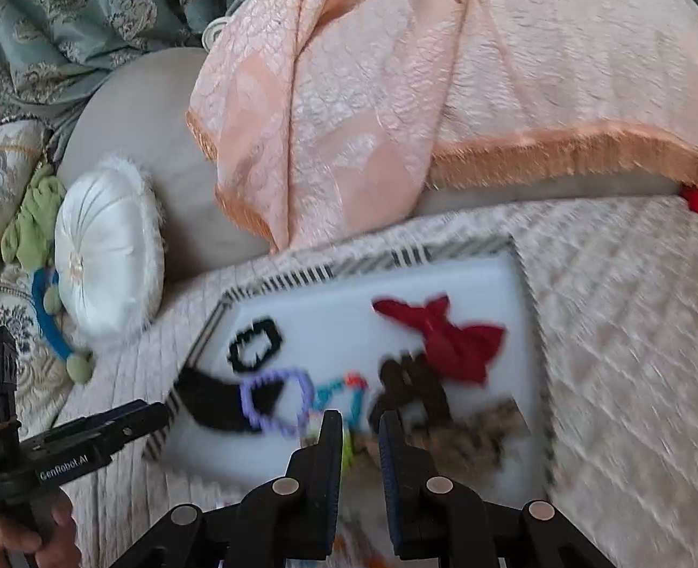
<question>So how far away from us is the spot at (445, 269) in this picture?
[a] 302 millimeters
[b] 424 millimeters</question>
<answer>a</answer>
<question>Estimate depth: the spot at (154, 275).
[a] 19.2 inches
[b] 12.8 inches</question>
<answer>a</answer>
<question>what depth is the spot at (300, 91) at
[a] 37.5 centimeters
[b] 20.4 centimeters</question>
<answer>a</answer>
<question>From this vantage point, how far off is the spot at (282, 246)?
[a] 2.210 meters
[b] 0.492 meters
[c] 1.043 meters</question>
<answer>b</answer>
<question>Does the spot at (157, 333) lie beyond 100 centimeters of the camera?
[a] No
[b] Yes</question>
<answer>a</answer>
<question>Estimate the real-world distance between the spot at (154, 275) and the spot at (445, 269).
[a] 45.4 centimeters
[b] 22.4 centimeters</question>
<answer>a</answer>
